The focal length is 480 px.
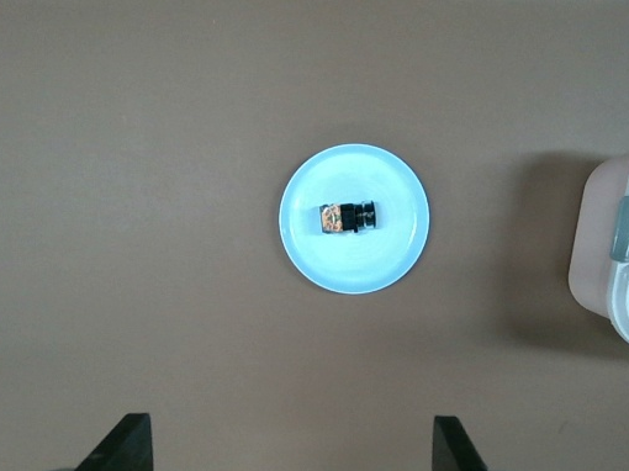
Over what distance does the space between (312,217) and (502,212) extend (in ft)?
0.799

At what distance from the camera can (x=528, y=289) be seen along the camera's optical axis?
0.612m

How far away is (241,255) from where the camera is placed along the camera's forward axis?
2.028 ft

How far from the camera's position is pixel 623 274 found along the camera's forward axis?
460 millimetres

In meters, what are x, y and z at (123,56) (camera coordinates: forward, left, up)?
(0.613, 0.239, 0.224)

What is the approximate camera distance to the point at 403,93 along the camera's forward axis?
60.8cm

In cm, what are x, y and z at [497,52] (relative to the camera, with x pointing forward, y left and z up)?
(60.5, -22.9, 22.9)

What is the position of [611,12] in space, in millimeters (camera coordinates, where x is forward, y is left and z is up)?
(601, -370, 277)

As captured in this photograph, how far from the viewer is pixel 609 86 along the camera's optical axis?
0.603m

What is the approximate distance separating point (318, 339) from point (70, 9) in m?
0.520

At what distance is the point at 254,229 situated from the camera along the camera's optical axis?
0.617m

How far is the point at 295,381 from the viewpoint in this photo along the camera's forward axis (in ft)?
2.037

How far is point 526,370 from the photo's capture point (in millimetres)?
615

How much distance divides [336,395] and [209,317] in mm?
196

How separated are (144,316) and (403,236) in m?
0.351

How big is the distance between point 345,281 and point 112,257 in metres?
0.303

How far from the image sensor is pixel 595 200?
0.558 meters

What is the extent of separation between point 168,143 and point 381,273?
31.7 cm
